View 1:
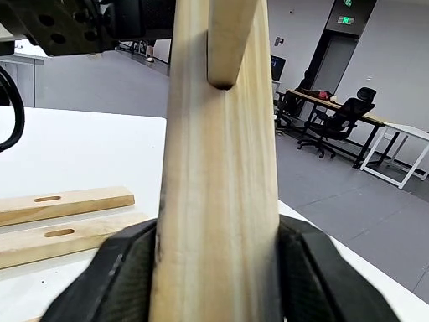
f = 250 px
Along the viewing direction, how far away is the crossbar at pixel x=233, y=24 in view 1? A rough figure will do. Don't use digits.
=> Seventy-five millimetres.
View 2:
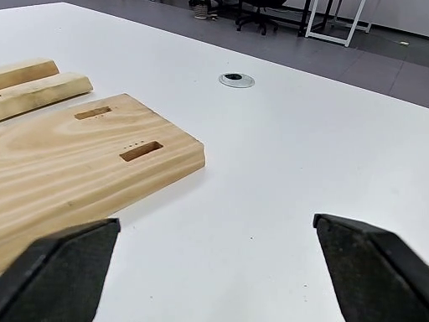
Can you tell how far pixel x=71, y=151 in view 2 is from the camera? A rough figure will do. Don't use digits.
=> Two hundred thirteen millimetres.
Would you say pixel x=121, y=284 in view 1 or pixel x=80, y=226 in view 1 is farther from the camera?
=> Pixel x=80, y=226 in view 1.
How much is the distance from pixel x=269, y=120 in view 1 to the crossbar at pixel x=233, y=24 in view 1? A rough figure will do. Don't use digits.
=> Thirty-six millimetres.
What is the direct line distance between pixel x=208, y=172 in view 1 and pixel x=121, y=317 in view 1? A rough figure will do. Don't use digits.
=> Forty-nine millimetres.
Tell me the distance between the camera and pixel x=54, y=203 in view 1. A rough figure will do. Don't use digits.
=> Three hundred thirty-seven millimetres.
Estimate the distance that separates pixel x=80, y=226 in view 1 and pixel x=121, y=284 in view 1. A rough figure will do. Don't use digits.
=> Two hundred ninety-eight millimetres.
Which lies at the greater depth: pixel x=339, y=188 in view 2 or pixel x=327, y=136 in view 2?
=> Pixel x=327, y=136 in view 2.
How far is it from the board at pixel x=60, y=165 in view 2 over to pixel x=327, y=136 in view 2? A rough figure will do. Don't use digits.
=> Two hundred sixty-one millimetres.
